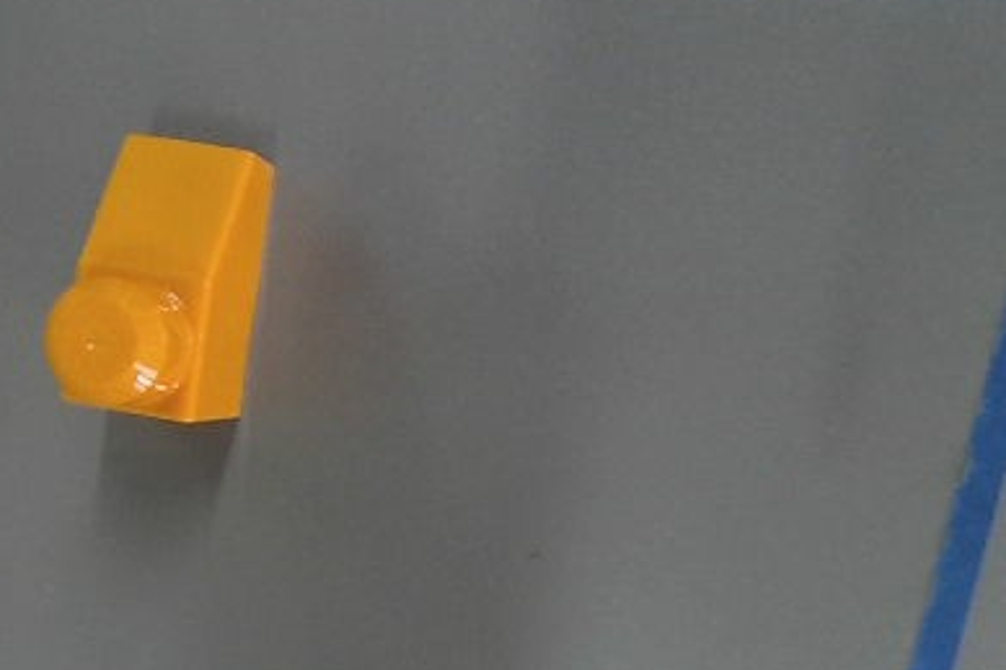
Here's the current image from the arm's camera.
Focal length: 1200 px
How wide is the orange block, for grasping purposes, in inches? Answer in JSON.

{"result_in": 1.7}

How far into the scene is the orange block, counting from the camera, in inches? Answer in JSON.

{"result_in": 9.8}

